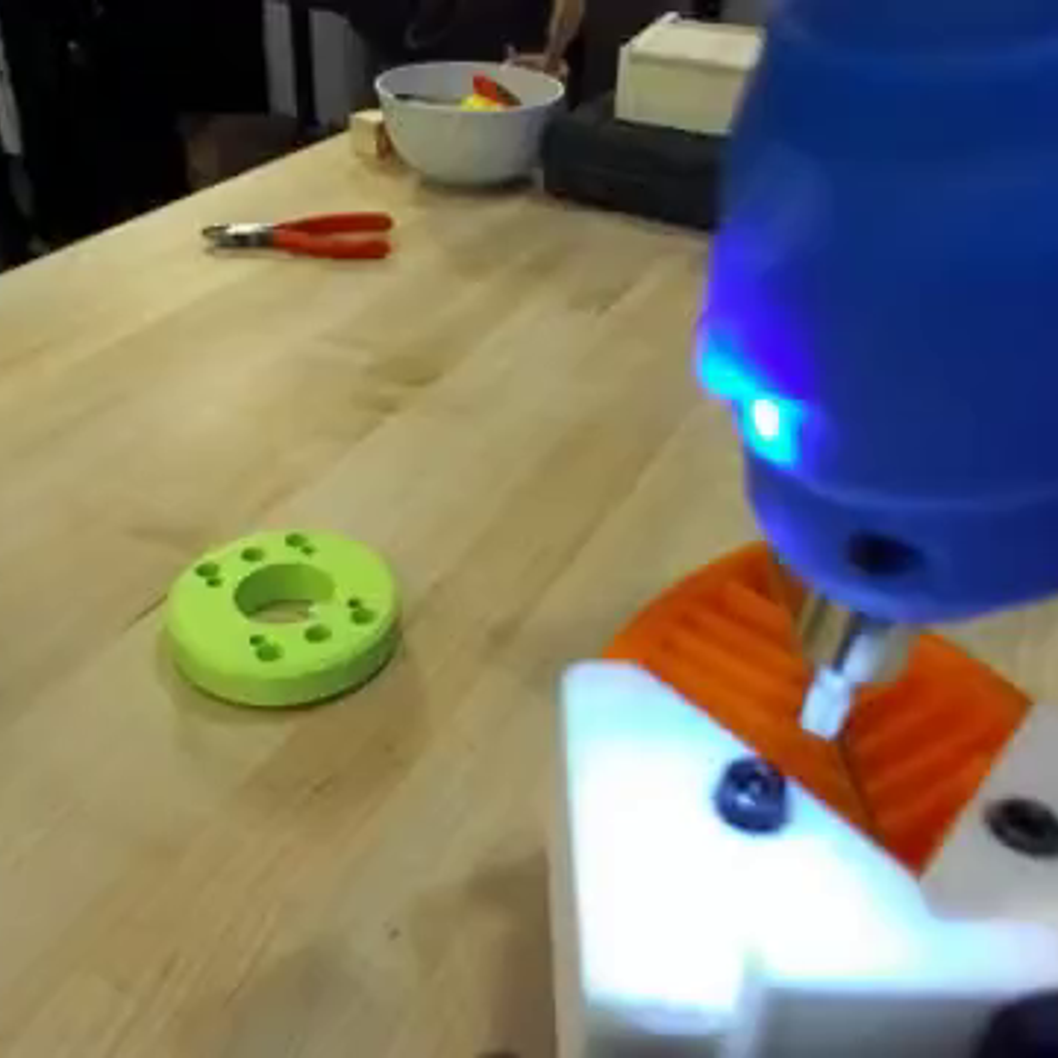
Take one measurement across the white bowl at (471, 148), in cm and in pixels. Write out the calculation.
Real size ~ 12.3 cm
Edges: (386, 123), (545, 123)
Apparent size = 545 - 386 = 159 px
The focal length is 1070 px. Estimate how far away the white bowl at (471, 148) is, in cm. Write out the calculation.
Depth = focal length * real size / apparent size = 1070 * 12.3 / 159 = 82.8 cm
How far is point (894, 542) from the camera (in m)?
0.090
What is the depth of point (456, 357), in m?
0.628
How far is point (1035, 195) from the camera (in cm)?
6.7
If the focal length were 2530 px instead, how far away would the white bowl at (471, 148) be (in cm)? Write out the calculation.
Depth = focal length * real size / apparent size = 2530 * 12.3 / 159 = 195.7 cm
